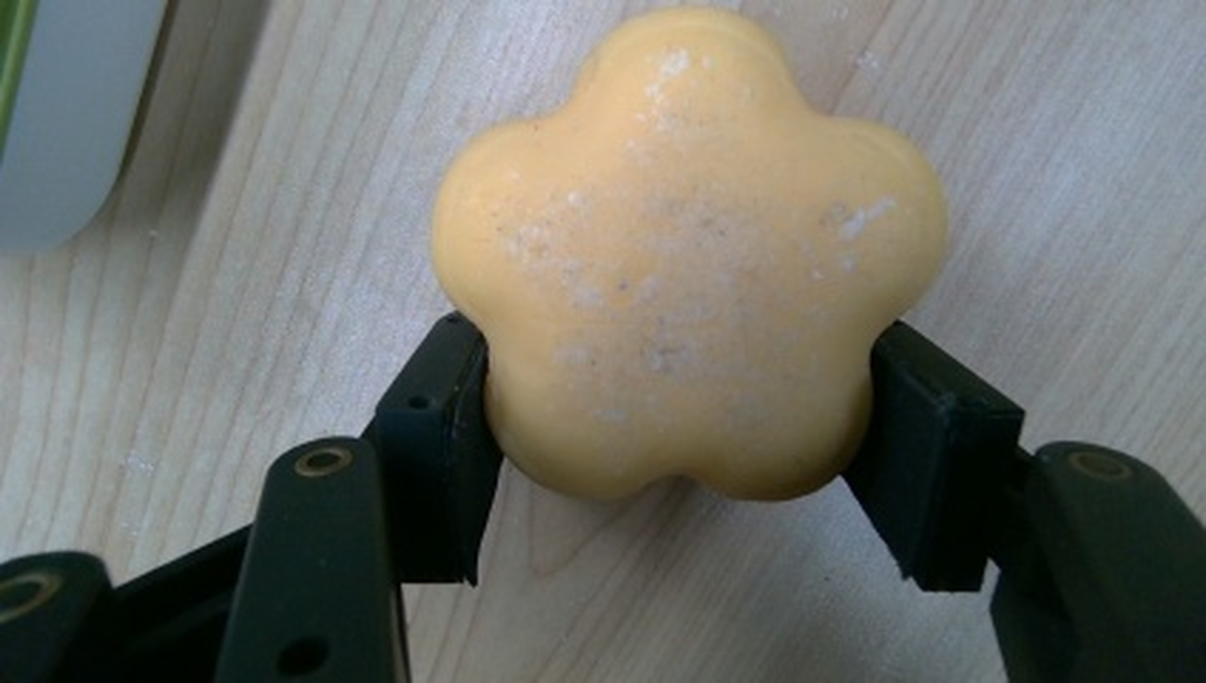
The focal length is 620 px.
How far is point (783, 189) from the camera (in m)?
0.06
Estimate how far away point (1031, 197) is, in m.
0.10
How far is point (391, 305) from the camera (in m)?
0.11
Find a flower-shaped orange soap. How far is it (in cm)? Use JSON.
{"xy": [689, 237], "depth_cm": 6.1}
